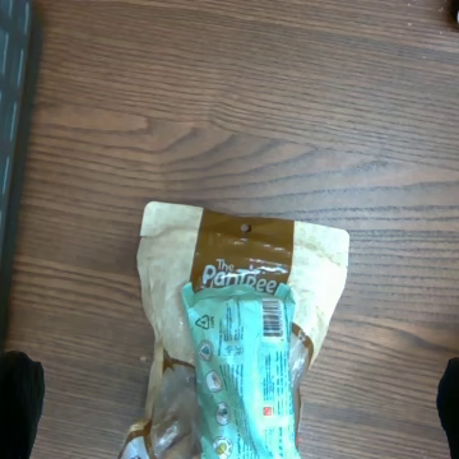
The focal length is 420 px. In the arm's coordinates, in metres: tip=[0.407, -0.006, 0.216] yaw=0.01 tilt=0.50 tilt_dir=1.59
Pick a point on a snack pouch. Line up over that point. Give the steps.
Snack pouch: pixel (211, 249)
Where the gripper would land: (236, 292)
Error right in the picture ≈ -0.018 m
Error up in the picture ≈ 0.028 m
Picture right, in the arm's axes = (cos(yaw), sin(yaw)) = (cos(0.01), sin(0.01)) = (1.000, 0.010)
Picture up, in the arm's axes = (-sin(yaw), cos(yaw)) = (-0.010, 1.000)
Move = error right × picture right + error up × picture up = -0.018 × (1.000, 0.010) + 0.028 × (-0.010, 1.000) = (-0.018, 0.028) m
New position = tip + move = (0.407, -0.006) + (-0.018, 0.028) = (0.389, 0.022) m
Length of the move = √((-0.018)² + 0.028²) = 0.033 m
Lined up to begin with (within 0.02 m)? 0.033 ≥ 0.02, so no
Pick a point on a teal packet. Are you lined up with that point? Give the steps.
Teal packet: pixel (239, 316)
Where the gripper would land: (236, 292)
Error right in the picture ≈ 0.002 m
Error up in the picture ≈ -0.015 m
Picture right, in the arm's axes = (cos(yaw), sin(yaw)) = (cos(0.01), sin(0.01)) = (1.000, 0.010)
Picture up, in the arm's axes = (-sin(yaw), cos(yaw)) = (-0.010, 1.000)
Move = error right × picture right + error up × picture up = 0.002 × (1.000, 0.010) + (-0.015) × (-0.010, 1.000) = (0.002, -0.015) m
New position = tip + move = (0.407, -0.006) + (0.002, -0.015) = (0.409, -0.021) m
Length of the move = √(0.002² + (-0.015)²) = 0.015 m
Lined up (within 0.02 m)? 0.015 < 0.02, so yes
